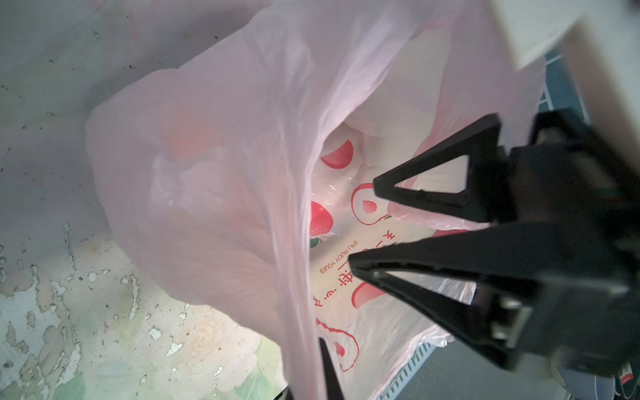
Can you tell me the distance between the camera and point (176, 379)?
0.791 feet

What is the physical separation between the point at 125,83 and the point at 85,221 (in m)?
0.138

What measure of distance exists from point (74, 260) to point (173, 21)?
260mm

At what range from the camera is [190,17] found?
0.265m

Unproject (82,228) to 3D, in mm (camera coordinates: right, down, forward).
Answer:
(-222, 14, 215)

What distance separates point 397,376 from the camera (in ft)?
1.165

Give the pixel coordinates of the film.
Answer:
(208, 173)

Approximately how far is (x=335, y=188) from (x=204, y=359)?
0.826ft

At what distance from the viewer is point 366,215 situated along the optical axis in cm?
32.0

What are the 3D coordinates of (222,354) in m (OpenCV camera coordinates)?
(-0.106, 0.155, 0.261)

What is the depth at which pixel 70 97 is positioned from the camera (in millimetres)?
216

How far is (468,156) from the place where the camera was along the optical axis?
13.6cm

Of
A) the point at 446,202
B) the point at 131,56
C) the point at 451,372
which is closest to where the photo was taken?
the point at 446,202

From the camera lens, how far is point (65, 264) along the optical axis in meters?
0.209

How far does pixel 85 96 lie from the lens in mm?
221

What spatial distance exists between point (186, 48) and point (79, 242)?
22.4 cm

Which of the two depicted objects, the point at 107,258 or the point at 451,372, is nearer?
the point at 107,258

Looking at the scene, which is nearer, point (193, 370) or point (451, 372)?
point (193, 370)
